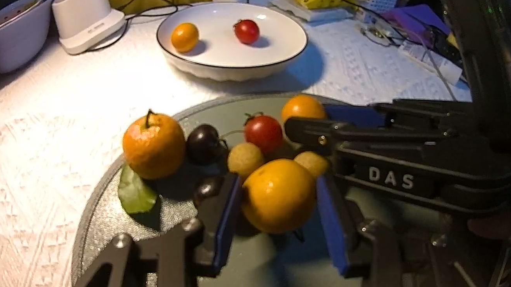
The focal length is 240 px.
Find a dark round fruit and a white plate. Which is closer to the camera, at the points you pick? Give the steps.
Dark round fruit: pixel (204, 144), depth ~ 15.0 cm
White plate: pixel (220, 58), depth ~ 25.0 cm
Depths: 15.0 < 25.0
Closer: dark round fruit
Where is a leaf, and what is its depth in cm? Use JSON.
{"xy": [137, 197], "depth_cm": 13.0}
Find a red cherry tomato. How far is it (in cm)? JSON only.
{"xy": [245, 30], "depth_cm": 26.4}
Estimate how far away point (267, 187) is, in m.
0.115
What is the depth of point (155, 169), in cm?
12.9
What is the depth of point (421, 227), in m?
0.151
